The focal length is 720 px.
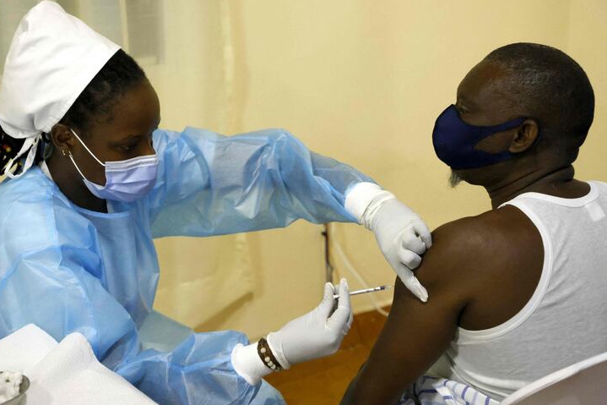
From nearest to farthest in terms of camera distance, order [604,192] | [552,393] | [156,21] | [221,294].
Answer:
[552,393], [604,192], [156,21], [221,294]

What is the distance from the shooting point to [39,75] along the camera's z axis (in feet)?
4.42

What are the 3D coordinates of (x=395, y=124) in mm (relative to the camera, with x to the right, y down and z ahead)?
(338, -286, 2655)

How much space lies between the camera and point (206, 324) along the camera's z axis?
8.09ft

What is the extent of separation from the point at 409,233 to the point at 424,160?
1.52 metres

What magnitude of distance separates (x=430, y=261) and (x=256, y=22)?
133cm

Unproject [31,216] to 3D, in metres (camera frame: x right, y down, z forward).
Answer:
(-0.51, 0.03, 1.34)

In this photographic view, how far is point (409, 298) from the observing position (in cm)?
124

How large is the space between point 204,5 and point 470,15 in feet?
3.53

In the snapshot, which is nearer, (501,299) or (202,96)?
(501,299)

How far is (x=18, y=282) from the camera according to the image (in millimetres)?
1253

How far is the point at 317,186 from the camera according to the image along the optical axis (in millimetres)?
1642

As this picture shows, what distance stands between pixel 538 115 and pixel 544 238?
0.22m

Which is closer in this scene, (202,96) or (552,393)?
(552,393)

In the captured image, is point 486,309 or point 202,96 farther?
point 202,96

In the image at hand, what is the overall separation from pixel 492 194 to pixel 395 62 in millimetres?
1324

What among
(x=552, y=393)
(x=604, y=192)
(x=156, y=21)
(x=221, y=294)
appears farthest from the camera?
(x=221, y=294)

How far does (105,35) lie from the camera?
2001 mm

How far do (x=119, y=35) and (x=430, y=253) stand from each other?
1210 millimetres

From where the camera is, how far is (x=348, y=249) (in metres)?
2.72

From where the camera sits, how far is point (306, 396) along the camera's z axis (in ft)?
8.18

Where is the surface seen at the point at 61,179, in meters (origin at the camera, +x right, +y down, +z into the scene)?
(-0.49, -0.05, 1.46)

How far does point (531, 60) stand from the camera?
1.25 metres
